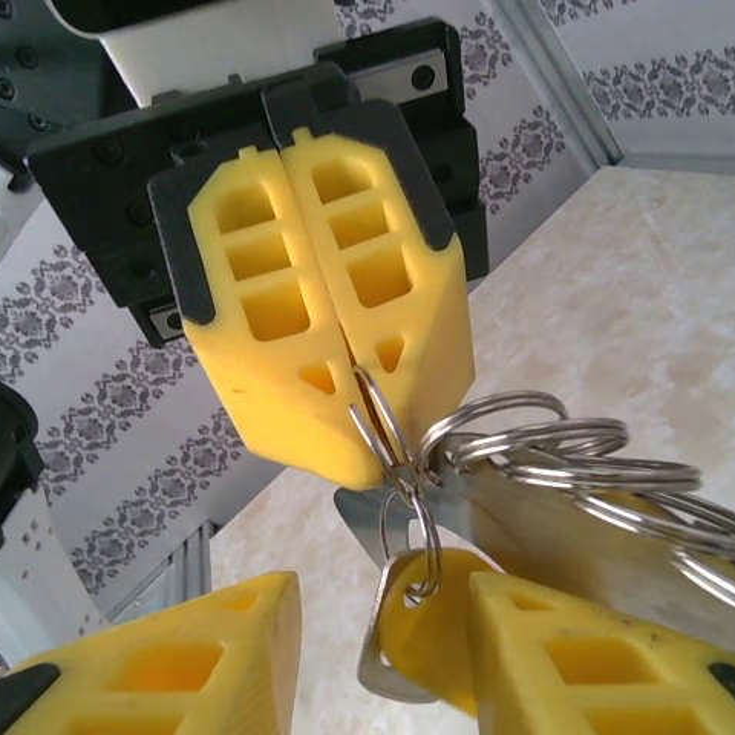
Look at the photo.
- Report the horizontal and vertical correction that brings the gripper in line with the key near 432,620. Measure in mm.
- 7 millimeters right / 1 millimeter down
